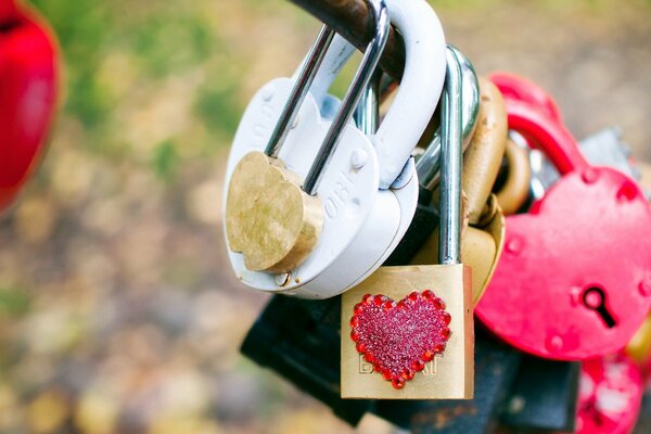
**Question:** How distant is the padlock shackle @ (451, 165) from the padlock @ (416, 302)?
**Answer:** ~45mm

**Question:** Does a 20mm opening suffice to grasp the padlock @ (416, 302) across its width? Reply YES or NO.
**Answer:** NO

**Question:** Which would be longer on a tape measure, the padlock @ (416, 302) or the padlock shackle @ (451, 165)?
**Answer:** That would be the padlock.

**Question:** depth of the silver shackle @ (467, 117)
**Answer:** The depth is 381mm.

